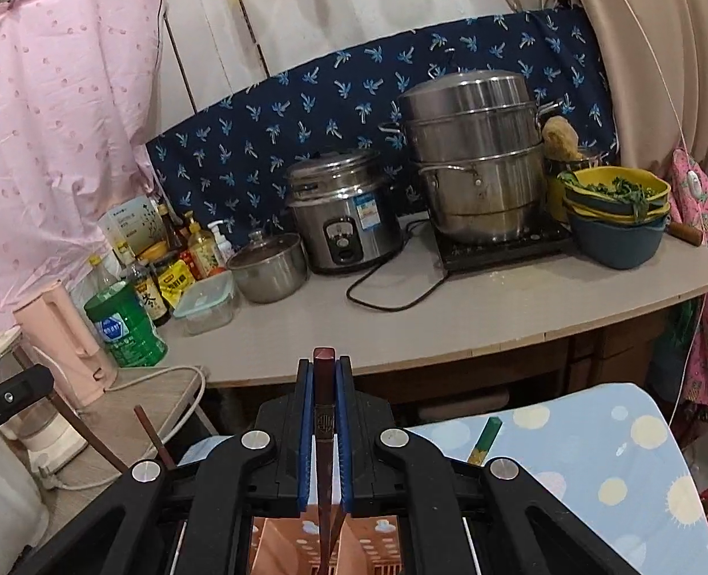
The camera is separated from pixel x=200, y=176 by 1.032 m.
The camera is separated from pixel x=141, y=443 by 0.415 m.
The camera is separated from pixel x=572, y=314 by 0.475 m.
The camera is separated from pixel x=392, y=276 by 0.751 m.
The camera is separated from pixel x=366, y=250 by 0.779 m.
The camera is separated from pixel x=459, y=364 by 0.602 m.
